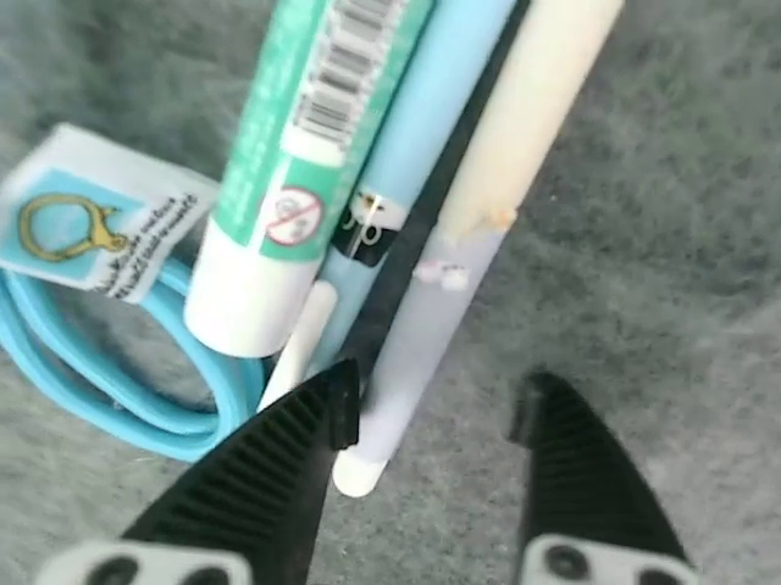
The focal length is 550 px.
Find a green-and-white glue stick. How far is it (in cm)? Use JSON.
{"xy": [334, 55], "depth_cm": 8.0}
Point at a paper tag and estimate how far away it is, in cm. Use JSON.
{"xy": [95, 212], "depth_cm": 9.8}
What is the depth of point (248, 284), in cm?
9.6
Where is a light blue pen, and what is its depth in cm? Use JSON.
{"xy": [461, 33], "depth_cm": 8.3}
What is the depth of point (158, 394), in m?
0.131
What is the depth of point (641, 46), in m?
0.089
